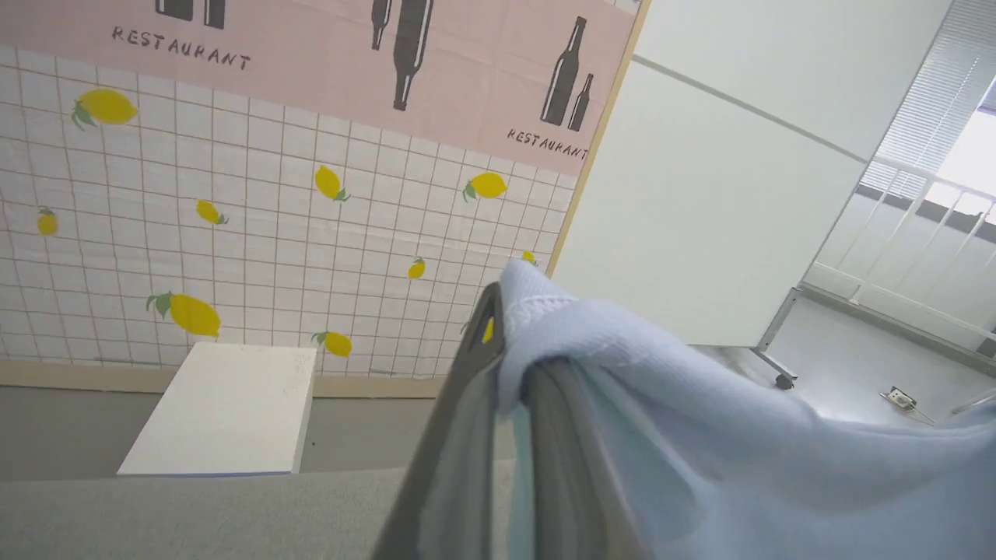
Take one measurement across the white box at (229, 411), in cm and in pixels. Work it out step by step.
True size ≈ 23.7 cm
Edges: (155, 407), (309, 416)
Size in the image = √((309 - 155)² + (416 - 407)²) = 154 px
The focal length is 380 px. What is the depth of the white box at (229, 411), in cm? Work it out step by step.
Depth = focal length × true size / size in the image = 380 × 23.7 / 154 = 58.5 cm
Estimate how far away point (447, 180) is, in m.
0.72
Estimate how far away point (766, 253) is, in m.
1.35
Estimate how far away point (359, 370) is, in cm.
86.6
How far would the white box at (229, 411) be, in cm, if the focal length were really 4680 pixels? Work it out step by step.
Depth = focal length × true size / size in the image = 4680 × 23.7 / 154 = 720.2 cm
